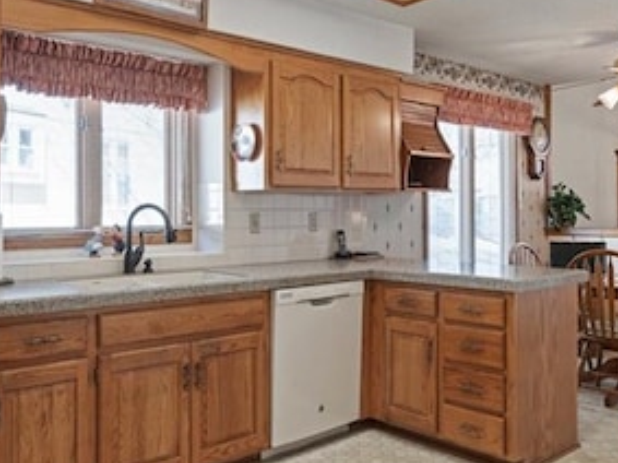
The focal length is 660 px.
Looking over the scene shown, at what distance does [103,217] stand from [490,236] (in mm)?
3274

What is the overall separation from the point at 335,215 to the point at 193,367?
1619 mm

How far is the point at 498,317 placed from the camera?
299cm

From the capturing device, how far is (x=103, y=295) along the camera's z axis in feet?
8.22

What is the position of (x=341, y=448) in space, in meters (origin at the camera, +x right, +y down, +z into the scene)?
(0.17, 1.05, 3.29)

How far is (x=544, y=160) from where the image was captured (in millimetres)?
5757

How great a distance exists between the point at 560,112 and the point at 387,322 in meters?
3.56

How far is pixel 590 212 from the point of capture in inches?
256

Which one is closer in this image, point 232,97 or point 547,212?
point 232,97

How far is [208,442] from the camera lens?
2.88 meters

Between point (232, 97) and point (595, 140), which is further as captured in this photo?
point (595, 140)

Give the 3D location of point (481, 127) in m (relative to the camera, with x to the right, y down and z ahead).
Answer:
(1.37, -0.83, 5.12)

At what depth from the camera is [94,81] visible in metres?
3.12

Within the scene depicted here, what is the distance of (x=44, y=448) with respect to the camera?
95.7 inches

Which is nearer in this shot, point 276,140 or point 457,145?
point 276,140

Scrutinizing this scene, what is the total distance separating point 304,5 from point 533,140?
288cm

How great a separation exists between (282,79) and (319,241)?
1.07 meters

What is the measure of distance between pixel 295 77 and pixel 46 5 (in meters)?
1.31

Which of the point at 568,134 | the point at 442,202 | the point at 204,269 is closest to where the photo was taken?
the point at 204,269

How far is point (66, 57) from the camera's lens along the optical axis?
9.88 feet

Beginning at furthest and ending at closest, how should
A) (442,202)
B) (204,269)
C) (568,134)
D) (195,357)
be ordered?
(568,134) > (442,202) > (204,269) > (195,357)

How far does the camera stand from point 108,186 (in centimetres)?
333

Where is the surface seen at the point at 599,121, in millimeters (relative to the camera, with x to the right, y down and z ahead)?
(2978, -1138, 6592)
